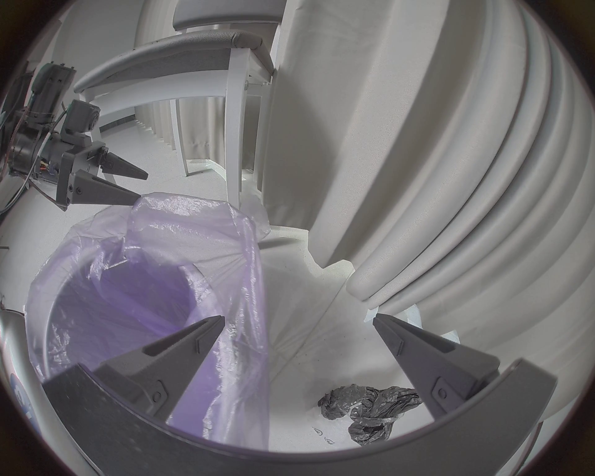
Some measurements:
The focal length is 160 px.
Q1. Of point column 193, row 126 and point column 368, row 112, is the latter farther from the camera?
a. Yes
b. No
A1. b

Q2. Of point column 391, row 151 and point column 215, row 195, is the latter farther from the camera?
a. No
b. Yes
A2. b

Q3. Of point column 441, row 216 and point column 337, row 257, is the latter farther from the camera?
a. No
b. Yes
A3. b

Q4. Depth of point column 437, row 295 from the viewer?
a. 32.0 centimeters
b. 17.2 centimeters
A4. a

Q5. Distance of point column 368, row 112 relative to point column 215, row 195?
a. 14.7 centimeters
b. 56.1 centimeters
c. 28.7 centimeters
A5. b

